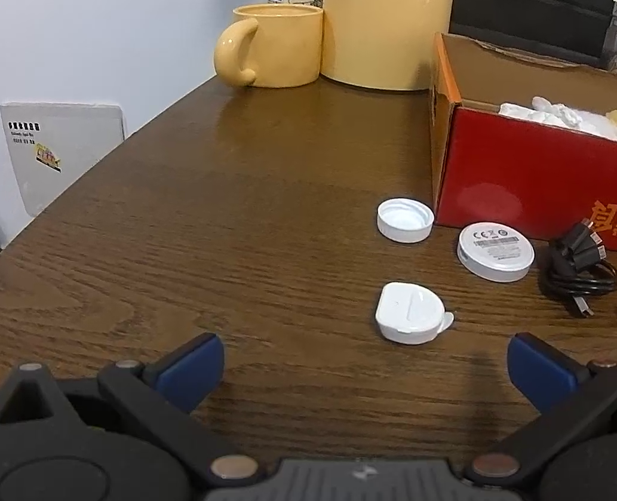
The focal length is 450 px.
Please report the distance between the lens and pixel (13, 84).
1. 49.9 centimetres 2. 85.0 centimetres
2
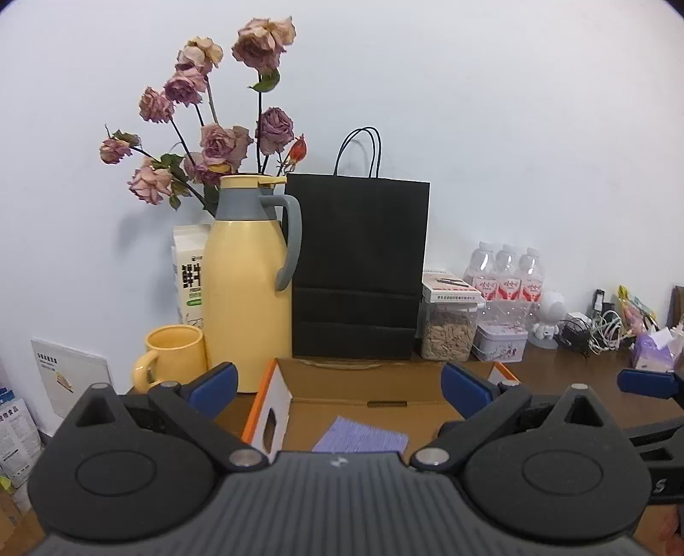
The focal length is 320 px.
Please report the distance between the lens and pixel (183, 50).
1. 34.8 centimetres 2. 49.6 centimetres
1
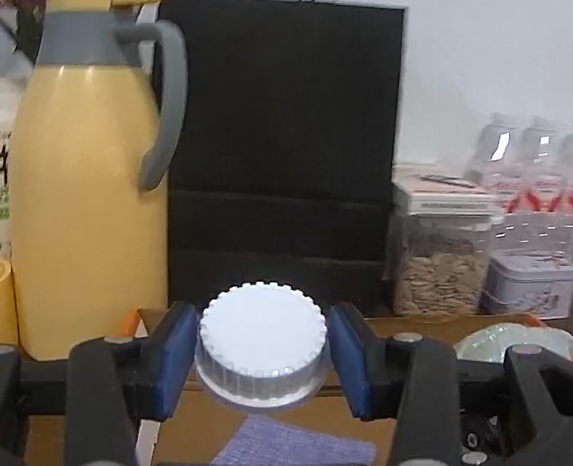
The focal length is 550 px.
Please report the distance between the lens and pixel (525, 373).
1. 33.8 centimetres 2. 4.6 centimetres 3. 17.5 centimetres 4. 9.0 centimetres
4
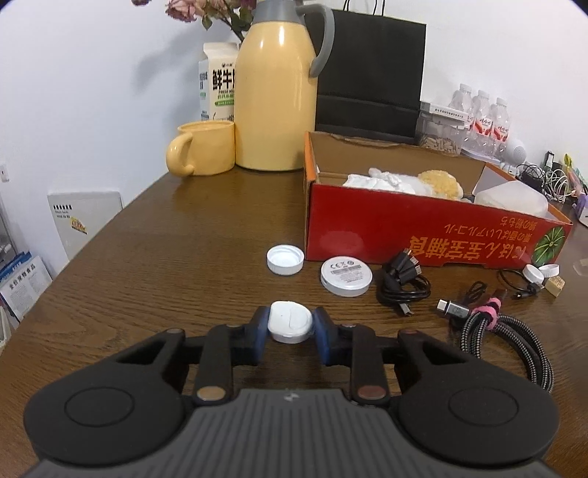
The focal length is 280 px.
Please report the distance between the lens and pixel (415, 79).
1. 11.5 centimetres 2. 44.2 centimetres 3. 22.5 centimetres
2
